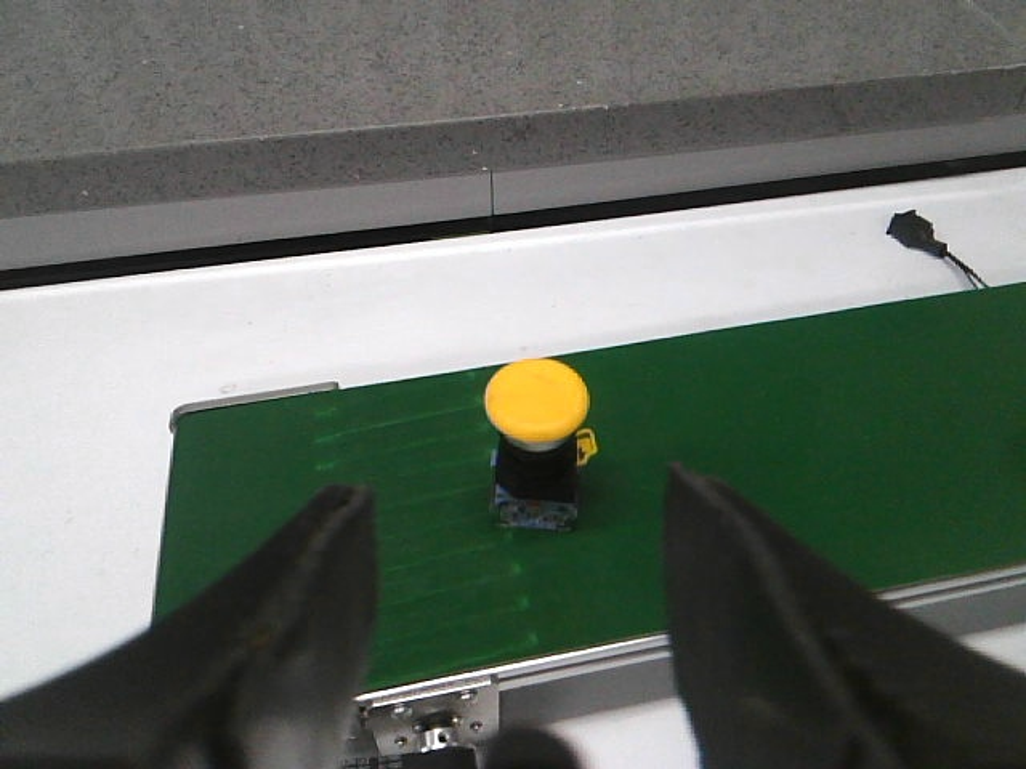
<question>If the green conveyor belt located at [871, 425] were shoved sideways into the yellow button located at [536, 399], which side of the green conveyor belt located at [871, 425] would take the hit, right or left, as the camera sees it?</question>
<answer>Left</answer>
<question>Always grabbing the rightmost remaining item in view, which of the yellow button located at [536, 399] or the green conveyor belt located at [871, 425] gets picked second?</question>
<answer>The yellow button</answer>
